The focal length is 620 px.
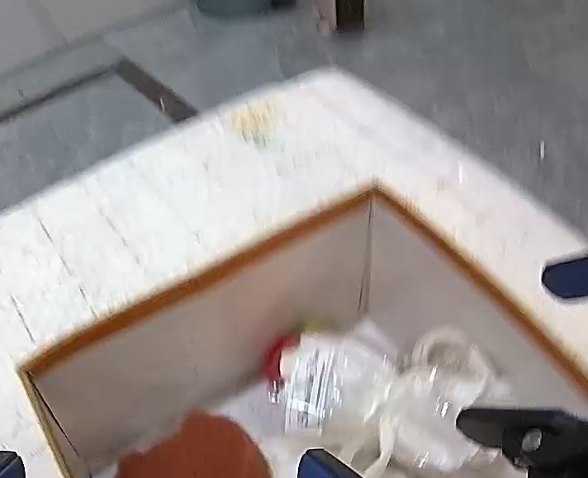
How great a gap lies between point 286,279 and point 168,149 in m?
0.242

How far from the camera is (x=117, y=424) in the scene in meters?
0.293

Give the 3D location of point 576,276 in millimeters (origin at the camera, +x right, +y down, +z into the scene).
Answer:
(101, 10, 201)

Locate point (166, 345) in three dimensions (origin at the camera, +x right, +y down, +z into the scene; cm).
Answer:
(-6.0, 5.1, 28.5)

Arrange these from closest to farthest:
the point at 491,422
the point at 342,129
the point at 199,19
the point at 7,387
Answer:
the point at 491,422 → the point at 7,387 → the point at 342,129 → the point at 199,19

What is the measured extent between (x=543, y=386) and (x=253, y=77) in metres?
1.219

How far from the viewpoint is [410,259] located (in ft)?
1.066

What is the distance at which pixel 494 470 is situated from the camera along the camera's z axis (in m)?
0.239

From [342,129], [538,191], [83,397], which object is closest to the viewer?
[83,397]

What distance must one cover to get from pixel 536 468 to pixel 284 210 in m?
0.334

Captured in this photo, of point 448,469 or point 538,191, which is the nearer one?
point 448,469

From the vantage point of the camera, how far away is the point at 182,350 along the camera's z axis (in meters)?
0.294

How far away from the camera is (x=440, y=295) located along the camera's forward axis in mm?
313

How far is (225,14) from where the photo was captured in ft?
5.319

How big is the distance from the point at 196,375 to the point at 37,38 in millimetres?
1457

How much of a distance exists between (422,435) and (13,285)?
12.21 inches

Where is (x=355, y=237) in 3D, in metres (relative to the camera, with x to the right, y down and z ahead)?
(0.034, -0.001, 0.334)

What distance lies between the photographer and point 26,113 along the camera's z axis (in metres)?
1.325

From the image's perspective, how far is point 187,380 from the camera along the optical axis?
1.008ft

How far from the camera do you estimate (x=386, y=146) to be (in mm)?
516

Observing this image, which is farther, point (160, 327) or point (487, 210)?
point (487, 210)

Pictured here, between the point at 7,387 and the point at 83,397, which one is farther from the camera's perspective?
the point at 7,387

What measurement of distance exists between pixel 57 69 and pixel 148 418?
4.524 ft
